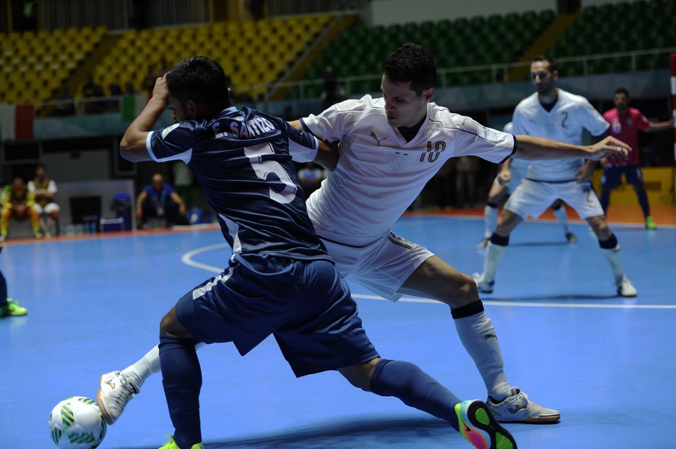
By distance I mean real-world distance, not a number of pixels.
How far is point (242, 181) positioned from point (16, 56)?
81.1 ft

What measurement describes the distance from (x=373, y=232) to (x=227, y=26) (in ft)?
71.8

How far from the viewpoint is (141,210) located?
1769 centimetres

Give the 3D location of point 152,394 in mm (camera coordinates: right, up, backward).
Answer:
(-1000, -920, -4184)

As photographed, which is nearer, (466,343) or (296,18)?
(466,343)

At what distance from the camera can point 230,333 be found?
2914 mm

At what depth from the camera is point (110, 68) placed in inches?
931

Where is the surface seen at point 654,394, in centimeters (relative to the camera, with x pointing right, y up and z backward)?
(153, -82, -374)

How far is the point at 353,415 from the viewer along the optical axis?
145 inches

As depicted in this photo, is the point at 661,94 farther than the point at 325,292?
Yes

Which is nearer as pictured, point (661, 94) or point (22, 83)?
point (661, 94)

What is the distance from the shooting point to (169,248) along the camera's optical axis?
12875mm

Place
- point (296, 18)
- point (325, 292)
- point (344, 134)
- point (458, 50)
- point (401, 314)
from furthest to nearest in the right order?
1. point (296, 18)
2. point (458, 50)
3. point (401, 314)
4. point (344, 134)
5. point (325, 292)

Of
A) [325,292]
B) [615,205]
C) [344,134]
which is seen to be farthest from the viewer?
[615,205]

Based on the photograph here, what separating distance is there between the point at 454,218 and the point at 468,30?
23.1 ft

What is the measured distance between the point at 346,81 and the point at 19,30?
14.7 meters

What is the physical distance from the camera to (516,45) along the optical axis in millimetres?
20344

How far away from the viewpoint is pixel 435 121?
3.60 metres

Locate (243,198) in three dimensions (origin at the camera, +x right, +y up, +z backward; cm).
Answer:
(-36, 10, -293)

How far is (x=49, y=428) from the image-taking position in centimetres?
321

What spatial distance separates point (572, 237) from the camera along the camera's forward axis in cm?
1087

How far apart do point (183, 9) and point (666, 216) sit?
18.7 m

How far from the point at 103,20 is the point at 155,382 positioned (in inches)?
1000
